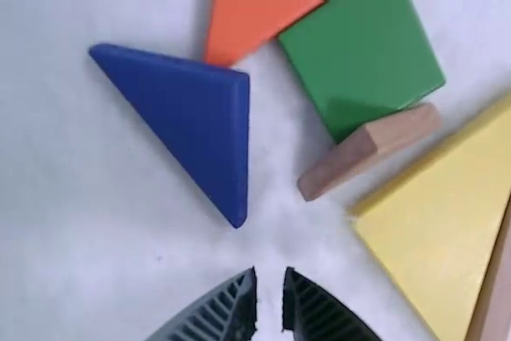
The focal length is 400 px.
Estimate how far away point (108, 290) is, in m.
0.139
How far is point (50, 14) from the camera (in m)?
0.108
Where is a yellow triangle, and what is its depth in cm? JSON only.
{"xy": [447, 220], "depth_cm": 12.1}
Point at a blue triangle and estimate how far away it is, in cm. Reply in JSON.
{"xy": [187, 120], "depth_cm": 10.9}
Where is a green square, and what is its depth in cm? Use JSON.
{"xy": [362, 57], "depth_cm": 10.8}
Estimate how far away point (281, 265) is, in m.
0.136
